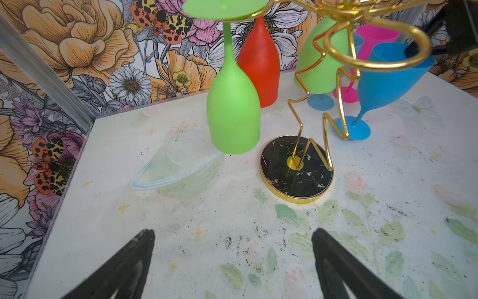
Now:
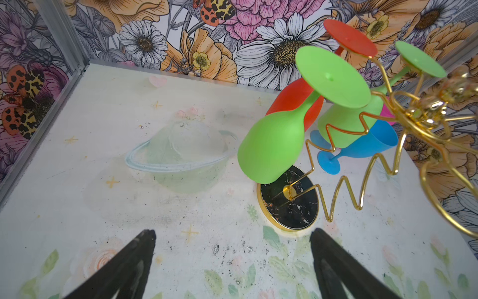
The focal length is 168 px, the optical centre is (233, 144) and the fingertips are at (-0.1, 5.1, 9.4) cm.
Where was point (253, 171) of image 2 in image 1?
[225, 144]
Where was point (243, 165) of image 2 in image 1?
[216, 144]
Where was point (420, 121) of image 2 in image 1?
[355, 6]
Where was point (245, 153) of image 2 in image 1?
[213, 131]
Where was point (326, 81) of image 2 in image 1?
[222, 10]
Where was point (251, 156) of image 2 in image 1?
[217, 130]
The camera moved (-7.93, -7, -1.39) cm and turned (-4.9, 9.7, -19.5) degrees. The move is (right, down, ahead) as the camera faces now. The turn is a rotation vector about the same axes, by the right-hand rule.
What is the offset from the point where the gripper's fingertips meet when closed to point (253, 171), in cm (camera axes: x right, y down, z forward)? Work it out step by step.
Same point in image 1: (225, 144)
Lens distortion: small
Corrected for the turn = (225, 144) rotated by (4.9, -9.7, 19.5) degrees = (199, 122)
Shift in x = 199 - 253 = -54 px
Pixels from centre = 199 - 233 = -34 px
Depth = (focal length * move right - pixels from centre * move ahead) / shift = (168 * (-7.93) - (-34) * (-1.39)) / (-54) = (-1332.24 - 47.26) / (-54) = -1379.5 / (-54) = 25.5 cm
Right of the camera ~ 3.1 cm
Down from the camera ~ 3.9 cm
Offset = (right, down, depth) - fingertips = (3.1, 3.9, 25.5) - (-0.1, 5.1, 9.4) = (3.2, -1.2, 16.1) cm
Between the fingers? no
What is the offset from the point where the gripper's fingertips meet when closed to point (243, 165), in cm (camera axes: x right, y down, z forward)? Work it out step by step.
Same point in image 1: (216, 144)
Lens distortion: small
Corrected for the turn = (216, 144) rotated by (4.9, -9.7, 19.5) degrees = (190, 119)
Shift in x = 190 - 243 = -53 px
Pixels from centre = 190 - 233 = -43 px
Depth = (focal length * move right - pixels from centre * move ahead) / shift = (168 * (-7.93) - (-43) * (-1.39)) / (-53) = (-1332.24 - 59.77) / (-53) = -1392.01 / (-53) = 26.3 cm
Right of the camera ~ 1.6 cm
Down from the camera ~ 3.1 cm
Offset = (right, down, depth) - fingertips = (1.6, 3.1, 26.3) - (-0.1, 5.1, 9.4) = (1.7, -2.0, 16.9) cm
Between the fingers? no
